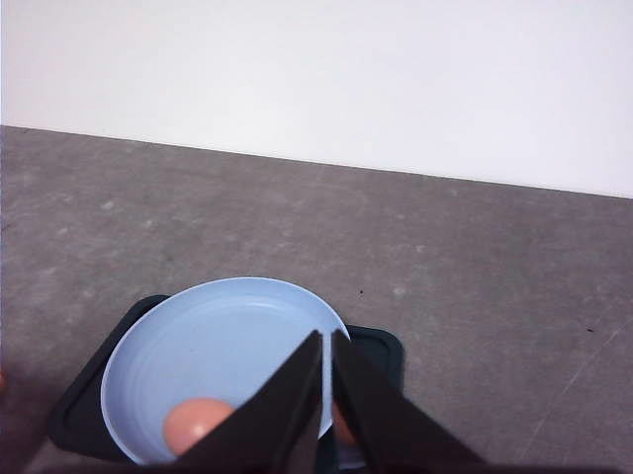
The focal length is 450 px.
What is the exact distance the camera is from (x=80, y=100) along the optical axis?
30.90 inches

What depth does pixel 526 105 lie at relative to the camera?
62.7cm

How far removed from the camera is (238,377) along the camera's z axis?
15.08 inches

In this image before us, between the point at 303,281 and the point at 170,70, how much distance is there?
446 millimetres

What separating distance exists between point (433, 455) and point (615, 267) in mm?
561

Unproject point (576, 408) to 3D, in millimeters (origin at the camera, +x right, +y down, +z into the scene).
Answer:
(208, 143, 372)

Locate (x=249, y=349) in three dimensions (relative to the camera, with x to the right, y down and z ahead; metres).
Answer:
(-0.068, 0.103, 0.406)

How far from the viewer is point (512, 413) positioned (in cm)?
36.8

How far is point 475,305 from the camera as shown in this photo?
1.540ft

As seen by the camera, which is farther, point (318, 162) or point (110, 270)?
point (318, 162)

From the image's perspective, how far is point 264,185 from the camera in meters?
0.672

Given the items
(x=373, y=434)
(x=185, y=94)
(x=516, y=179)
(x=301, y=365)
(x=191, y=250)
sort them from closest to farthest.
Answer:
(x=373, y=434) < (x=301, y=365) < (x=191, y=250) < (x=516, y=179) < (x=185, y=94)

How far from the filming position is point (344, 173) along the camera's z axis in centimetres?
71.0

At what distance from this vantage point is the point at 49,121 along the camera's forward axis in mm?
823

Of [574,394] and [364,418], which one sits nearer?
[364,418]

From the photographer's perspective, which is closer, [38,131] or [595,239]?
[595,239]

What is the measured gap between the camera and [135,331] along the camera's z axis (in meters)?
0.390

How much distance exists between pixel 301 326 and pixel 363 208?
9.82 inches

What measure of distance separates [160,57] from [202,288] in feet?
1.493

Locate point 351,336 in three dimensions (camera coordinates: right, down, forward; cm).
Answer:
(2.5, 9.6, 42.7)

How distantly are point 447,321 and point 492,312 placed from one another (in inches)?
1.99

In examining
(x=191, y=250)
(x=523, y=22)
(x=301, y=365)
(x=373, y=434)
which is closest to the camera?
(x=373, y=434)

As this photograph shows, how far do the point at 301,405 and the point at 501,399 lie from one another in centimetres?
34.8
